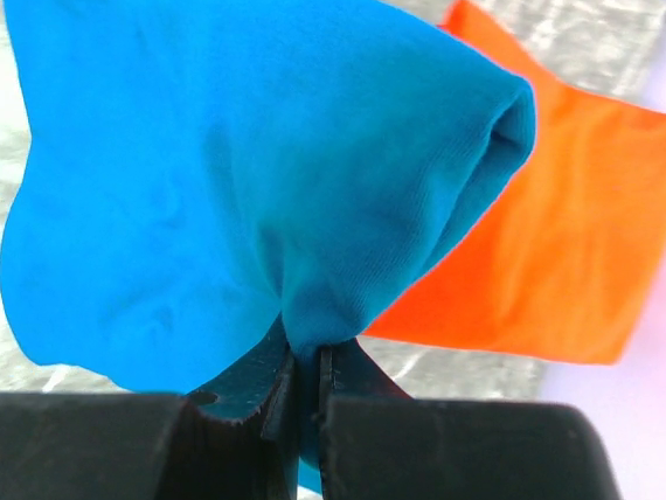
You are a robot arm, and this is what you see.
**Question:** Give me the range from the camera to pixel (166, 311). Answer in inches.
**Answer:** 7.9 inches

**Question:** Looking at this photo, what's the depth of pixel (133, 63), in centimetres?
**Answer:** 18.8 centimetres

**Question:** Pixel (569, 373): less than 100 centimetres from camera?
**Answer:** yes

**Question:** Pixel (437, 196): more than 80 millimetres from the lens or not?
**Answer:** yes

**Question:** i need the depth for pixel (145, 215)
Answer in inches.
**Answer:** 8.1 inches

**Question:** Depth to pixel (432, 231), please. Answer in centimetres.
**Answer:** 11.1 centimetres

